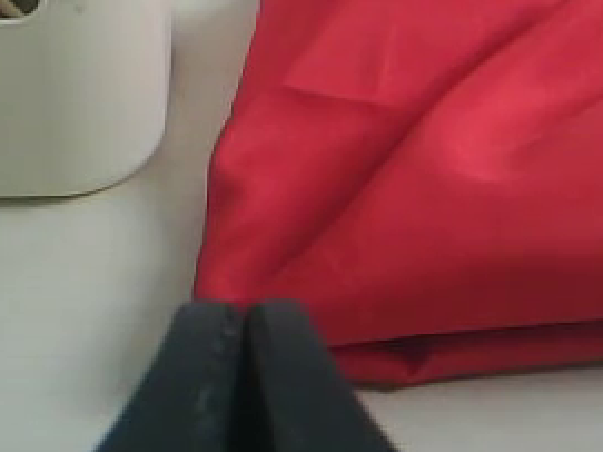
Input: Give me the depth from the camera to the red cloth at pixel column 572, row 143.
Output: 40.9 cm.
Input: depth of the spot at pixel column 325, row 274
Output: 37.4 cm.
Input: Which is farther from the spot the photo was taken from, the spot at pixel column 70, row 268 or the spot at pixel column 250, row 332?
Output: The spot at pixel column 70, row 268.
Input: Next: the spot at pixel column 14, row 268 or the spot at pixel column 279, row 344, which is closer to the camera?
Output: The spot at pixel column 279, row 344.
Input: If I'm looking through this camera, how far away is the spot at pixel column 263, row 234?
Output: 42.4 cm.
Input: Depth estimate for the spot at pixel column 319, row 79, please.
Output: 48.3 cm.
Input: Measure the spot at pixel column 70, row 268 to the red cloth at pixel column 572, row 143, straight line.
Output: 20.0 cm.
